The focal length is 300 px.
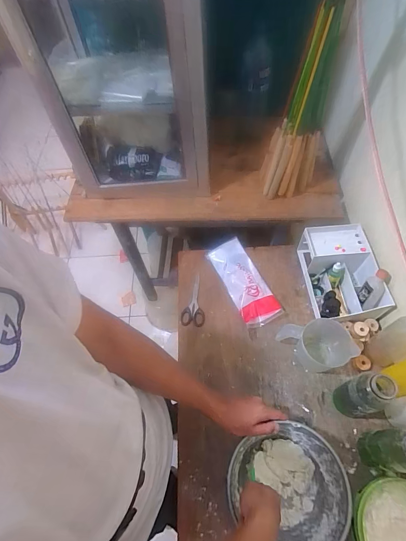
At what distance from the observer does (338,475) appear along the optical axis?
51.8cm

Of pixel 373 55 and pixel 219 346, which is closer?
pixel 219 346

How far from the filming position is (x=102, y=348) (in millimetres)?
416

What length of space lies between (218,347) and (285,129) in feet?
1.799

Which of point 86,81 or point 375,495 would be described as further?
point 86,81

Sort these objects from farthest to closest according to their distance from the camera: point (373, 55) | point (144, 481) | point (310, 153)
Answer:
point (373, 55) > point (310, 153) > point (144, 481)

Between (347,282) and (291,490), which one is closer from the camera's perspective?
(291,490)

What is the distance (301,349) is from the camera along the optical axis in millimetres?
702

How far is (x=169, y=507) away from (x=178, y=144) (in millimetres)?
1301

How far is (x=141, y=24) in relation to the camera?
74.9 cm

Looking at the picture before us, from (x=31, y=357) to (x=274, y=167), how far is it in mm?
706

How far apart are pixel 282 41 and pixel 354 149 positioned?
0.412 metres

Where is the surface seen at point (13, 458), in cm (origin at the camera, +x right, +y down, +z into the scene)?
(-14.7, 14.7, 23.5)

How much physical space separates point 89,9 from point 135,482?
3.501 ft

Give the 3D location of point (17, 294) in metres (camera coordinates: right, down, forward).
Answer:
(-0.173, 0.023, 0.281)

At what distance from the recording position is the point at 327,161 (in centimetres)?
91.7

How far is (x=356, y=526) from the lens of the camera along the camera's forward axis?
0.506m

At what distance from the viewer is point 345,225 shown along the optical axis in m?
0.773

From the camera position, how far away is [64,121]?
0.679 m

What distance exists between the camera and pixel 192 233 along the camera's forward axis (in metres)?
1.292

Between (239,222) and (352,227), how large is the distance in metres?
0.299

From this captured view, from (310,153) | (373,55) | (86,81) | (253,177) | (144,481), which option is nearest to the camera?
(144,481)

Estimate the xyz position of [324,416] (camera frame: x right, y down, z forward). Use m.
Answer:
(0.259, 0.311, 0.639)
